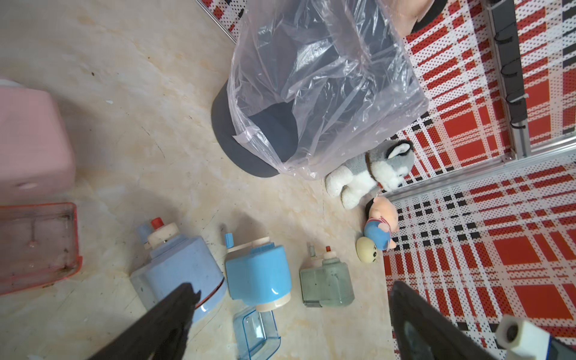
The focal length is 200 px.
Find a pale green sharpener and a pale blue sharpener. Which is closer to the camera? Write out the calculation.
Pale green sharpener: at (325, 281), depth ≈ 35.3 cm
Pale blue sharpener: at (259, 276), depth ≈ 25.0 cm
Comparison: 25.0 < 35.3
Answer: pale blue sharpener
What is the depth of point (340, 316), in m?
0.448
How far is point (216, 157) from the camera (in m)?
0.345
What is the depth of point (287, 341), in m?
0.330
